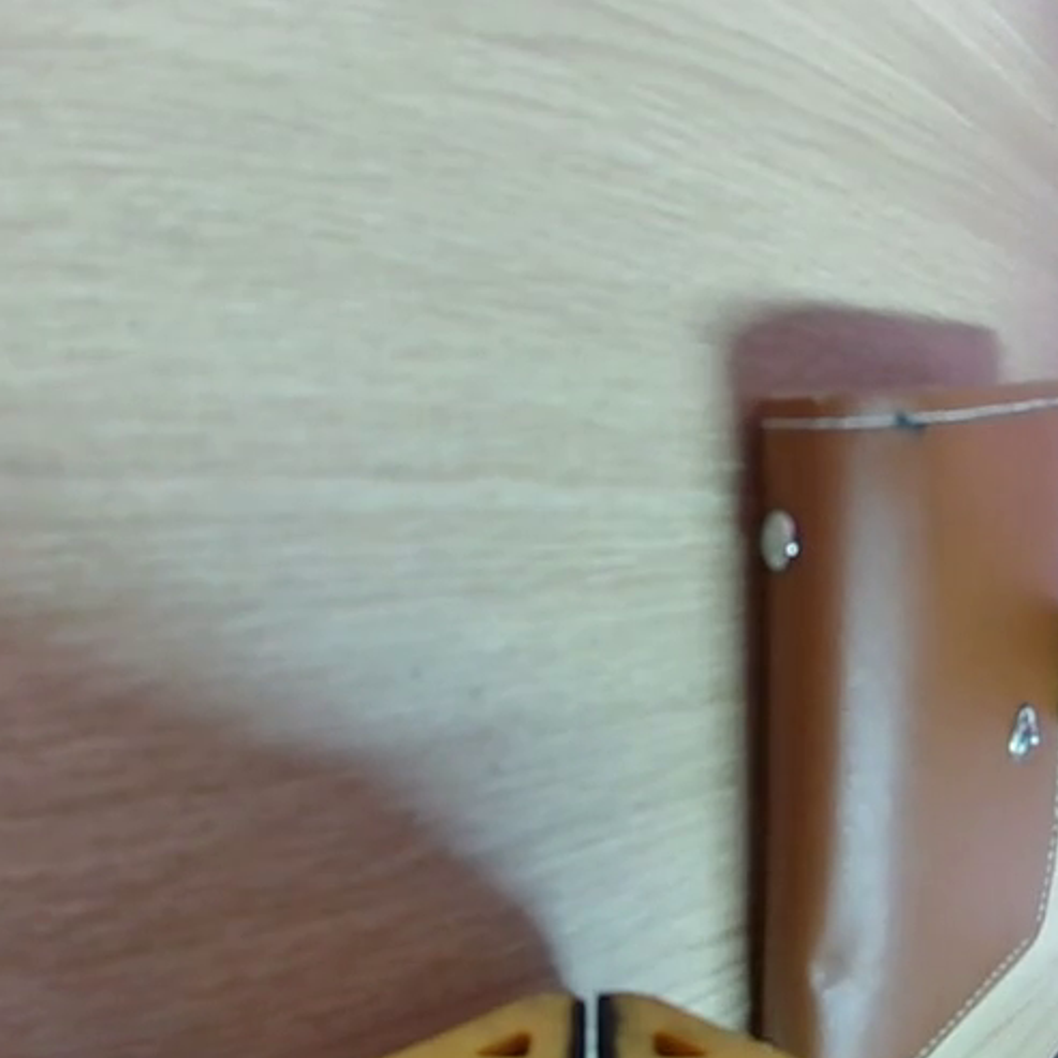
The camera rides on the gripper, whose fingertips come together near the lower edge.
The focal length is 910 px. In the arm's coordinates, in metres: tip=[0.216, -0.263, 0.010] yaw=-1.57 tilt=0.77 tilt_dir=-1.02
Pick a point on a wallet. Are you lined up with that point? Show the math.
Wallet: at (915, 509)
Where the gripper would land, going straight down: (570, 1007)
Gap right in the image: about 0.037 m
Gap up in the image: about 0.055 m
Image right, in the arm's axes = (cos(yaw), sin(yaw)) = (cos(-1.57), sin(-1.57)) = (0.001, -1.000)
Image up, in the arm's axes = (-sin(yaw), cos(yaw)) = (1.000, 0.001)
Move = gap right * image right + gap up * image up = 0.037 * (0.001, -1.000) + 0.055 * (1.000, 0.001) = (0.055, -0.037) m
Target = tip + move = (0.216, -0.263) + (0.055, -0.037) = (0.271, -0.300) m
Distance to move = sqrt(0.055^2 + (-0.037)^2) = 0.066 m
Lined up (within 0.02 m)? 0.066 >= 0.02, so no
